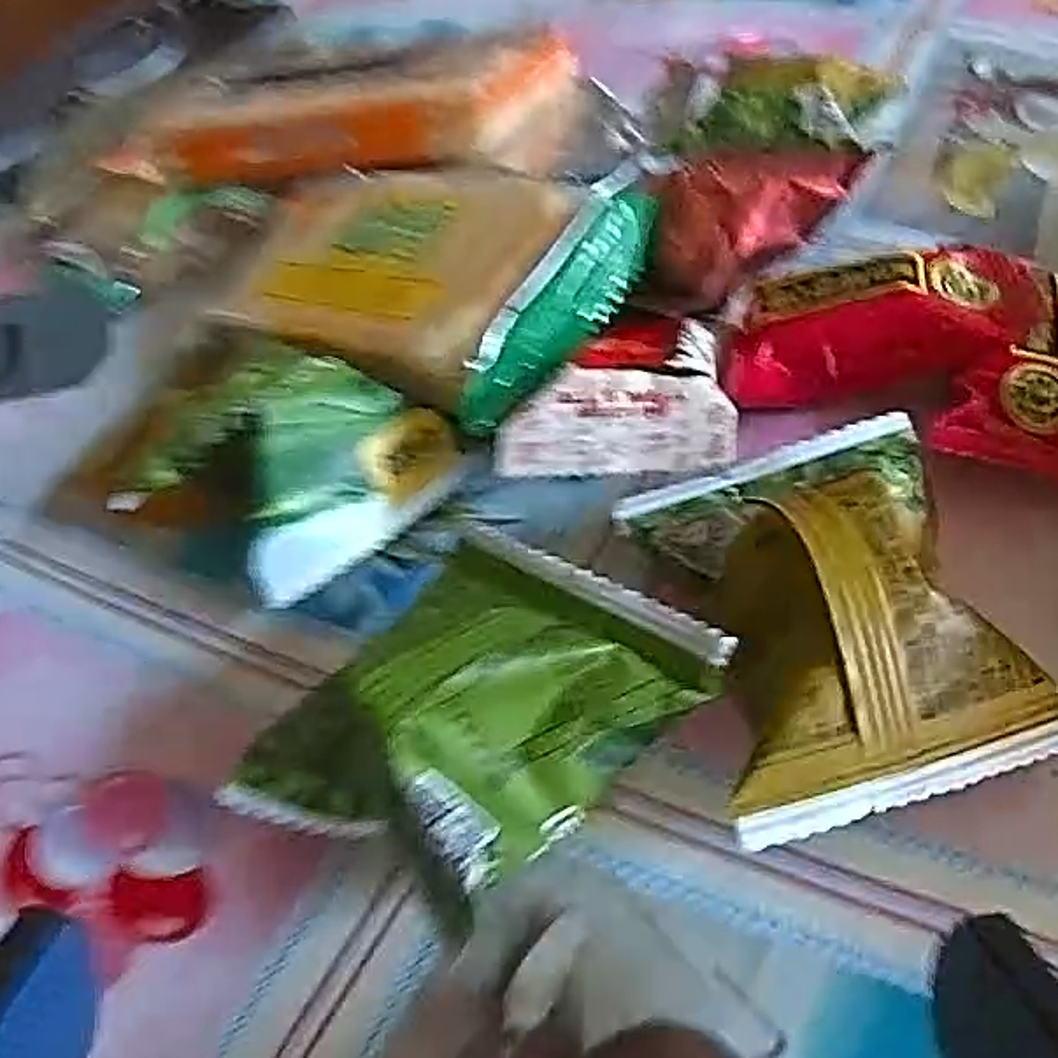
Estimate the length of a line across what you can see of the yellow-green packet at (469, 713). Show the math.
Physical size ≈ 3.9 cm
Edge pixels: (388, 632), (579, 823)
Size in pixels = √((579 − 388)² + (823 − 632)²) = 270 px
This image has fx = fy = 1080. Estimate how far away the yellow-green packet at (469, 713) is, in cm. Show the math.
Distance = focal length × physical size ÷ size in pixels = 1080 × 3.9 ÷ 270 = 15.6 cm
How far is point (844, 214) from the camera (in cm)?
24.1
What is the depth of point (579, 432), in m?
0.176
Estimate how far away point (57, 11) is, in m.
1.140
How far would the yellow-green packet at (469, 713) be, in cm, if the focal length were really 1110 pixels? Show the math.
Distance = focal length × physical size ÷ size in pixels = 1110 × 3.9 ÷ 270 = 16.0 cm
